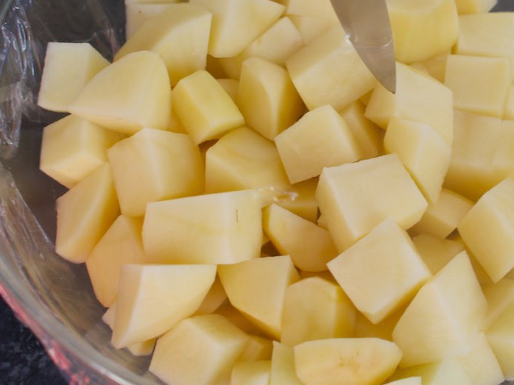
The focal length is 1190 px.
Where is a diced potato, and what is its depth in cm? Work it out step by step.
Position in the image: (205, 229)
Endpoints: (143, 235), (262, 222)
Apparent span = √((262 - 143)² + (235 - 222)²) = 120 px
Physical span ≈ 3.6 cm
Distance from the camera = focal length × physical span / apparent span = 1190 × 3.6 / 120 = 35.7 cm
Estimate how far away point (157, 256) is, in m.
0.36
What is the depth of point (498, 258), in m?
0.37
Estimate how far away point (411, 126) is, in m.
0.38
